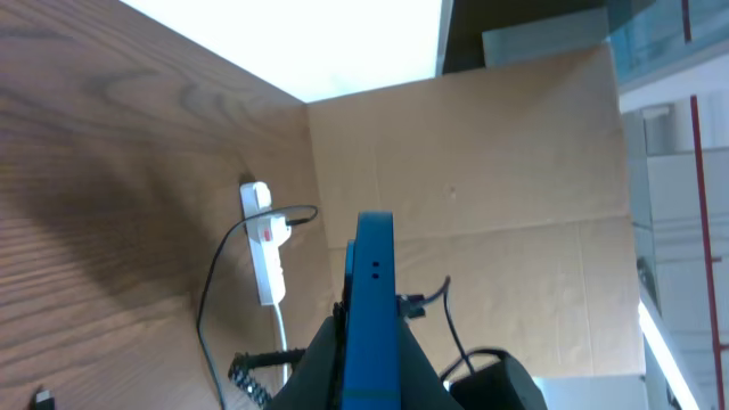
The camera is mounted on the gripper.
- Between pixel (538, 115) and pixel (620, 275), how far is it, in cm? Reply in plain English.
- Approximately 43.4 cm.
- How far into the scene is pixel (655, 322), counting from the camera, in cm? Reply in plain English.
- The camera is 256.5 cm from pixel (655, 322).
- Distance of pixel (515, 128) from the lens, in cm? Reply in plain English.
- Estimated at 90.4 cm.
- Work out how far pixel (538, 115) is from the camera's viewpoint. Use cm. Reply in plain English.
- I'd say 89.0 cm.
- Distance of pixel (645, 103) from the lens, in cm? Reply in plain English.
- Looks like 259.4 cm.
